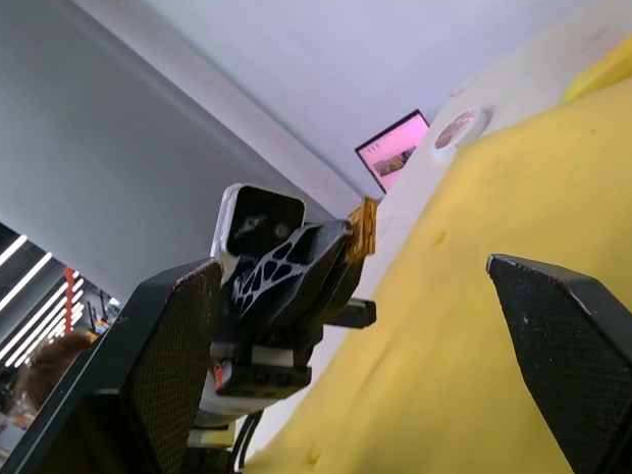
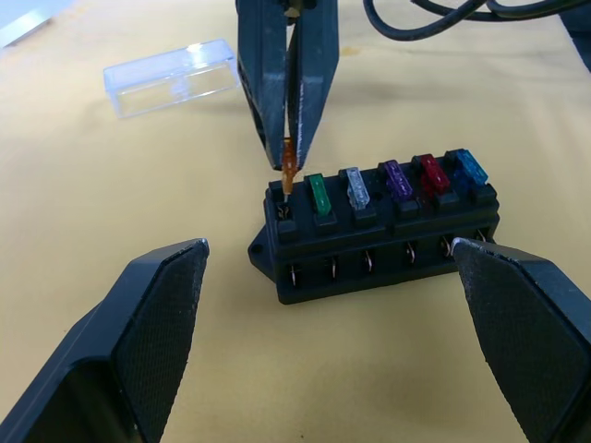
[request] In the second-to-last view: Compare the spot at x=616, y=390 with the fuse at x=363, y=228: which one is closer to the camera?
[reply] The spot at x=616, y=390.
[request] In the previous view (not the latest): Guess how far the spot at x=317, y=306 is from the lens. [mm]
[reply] 153 mm.
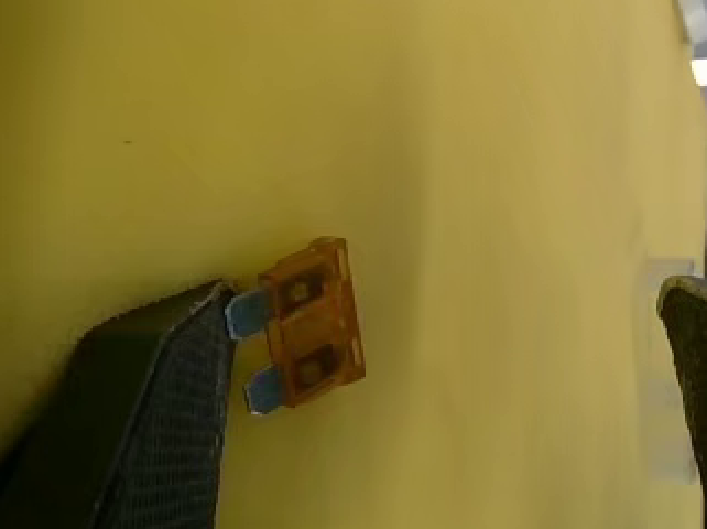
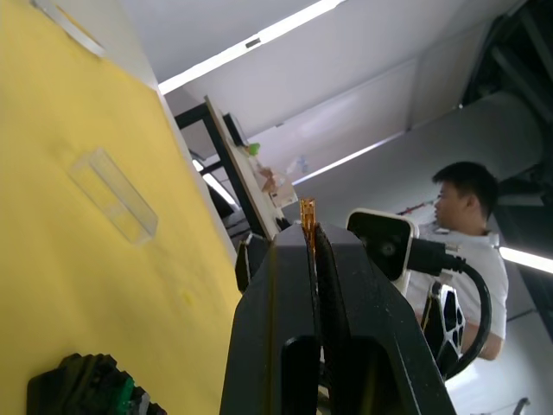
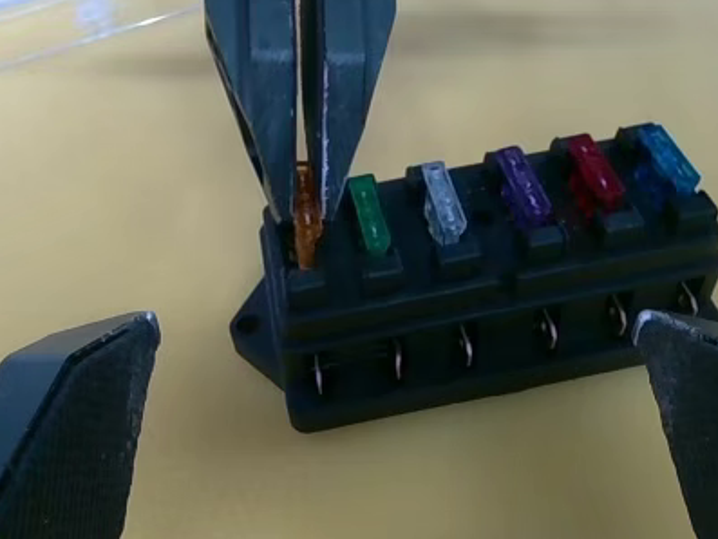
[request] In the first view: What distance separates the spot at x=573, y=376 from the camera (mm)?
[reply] 71 mm.
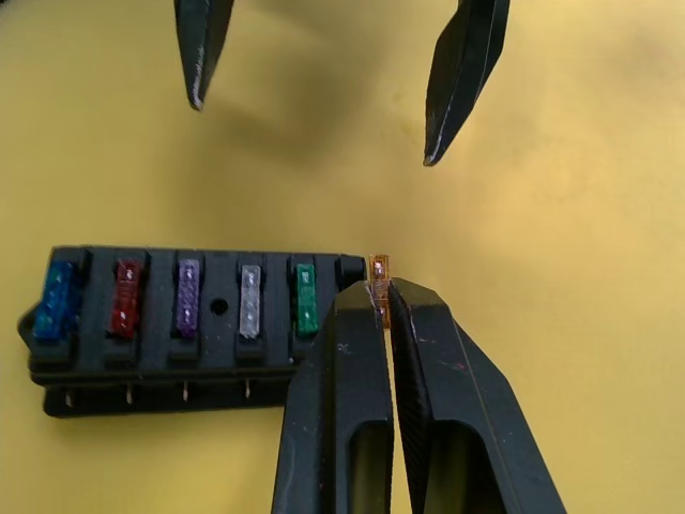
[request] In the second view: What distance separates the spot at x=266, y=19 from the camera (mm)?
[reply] 120 mm.
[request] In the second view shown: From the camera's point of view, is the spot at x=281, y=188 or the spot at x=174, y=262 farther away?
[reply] The spot at x=281, y=188.
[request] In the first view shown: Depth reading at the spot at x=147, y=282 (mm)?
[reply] 75 mm.
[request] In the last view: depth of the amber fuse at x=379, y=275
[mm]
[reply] 111 mm.
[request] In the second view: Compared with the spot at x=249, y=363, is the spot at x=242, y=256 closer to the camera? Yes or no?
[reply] No.
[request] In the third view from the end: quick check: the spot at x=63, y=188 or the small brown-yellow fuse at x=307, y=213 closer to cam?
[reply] The small brown-yellow fuse at x=307, y=213.
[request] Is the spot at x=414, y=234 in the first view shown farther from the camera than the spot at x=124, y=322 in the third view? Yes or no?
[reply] Yes.
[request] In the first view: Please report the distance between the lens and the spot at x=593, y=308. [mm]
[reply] 68 mm.
